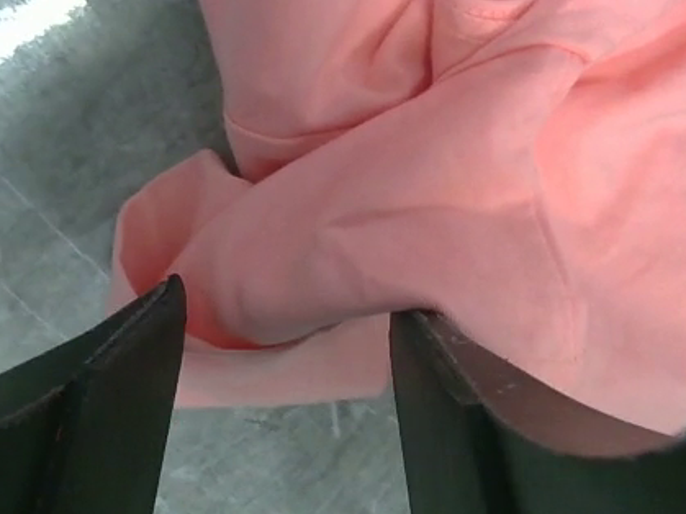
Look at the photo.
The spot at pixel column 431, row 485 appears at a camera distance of 10.3 centimeters.
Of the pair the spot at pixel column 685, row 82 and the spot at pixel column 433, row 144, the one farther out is the spot at pixel column 685, row 82.
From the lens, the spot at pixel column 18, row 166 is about 16.8 centimeters away.
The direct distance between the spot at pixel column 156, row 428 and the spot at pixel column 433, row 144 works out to 8.6 centimeters.
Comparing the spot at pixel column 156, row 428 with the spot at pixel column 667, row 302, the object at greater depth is the spot at pixel column 667, row 302.
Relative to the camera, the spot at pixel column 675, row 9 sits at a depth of 18.0 centimeters.
